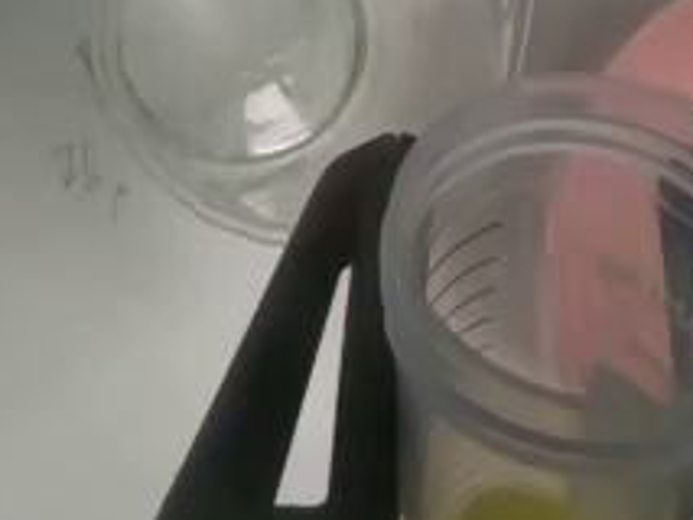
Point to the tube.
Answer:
(587, 378)

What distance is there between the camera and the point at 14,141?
281 millimetres

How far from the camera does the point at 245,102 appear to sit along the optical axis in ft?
0.949

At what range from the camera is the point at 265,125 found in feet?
0.956

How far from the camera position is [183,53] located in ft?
0.932

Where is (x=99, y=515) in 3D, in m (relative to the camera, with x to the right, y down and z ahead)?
(-0.068, 0.071, 0.304)

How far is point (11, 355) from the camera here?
29.1 centimetres

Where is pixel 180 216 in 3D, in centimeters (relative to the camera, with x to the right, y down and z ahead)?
(-4.4, -1.2, 29.4)

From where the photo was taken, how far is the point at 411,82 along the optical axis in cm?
30.0

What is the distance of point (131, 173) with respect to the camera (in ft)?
0.948

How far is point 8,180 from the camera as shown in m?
0.282
